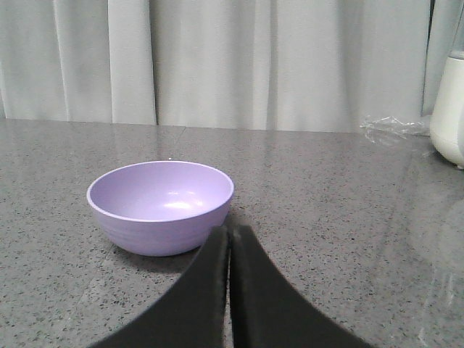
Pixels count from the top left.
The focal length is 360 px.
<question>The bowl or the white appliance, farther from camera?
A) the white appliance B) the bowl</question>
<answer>A)</answer>
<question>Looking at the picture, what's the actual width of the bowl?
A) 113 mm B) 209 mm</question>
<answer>A)</answer>
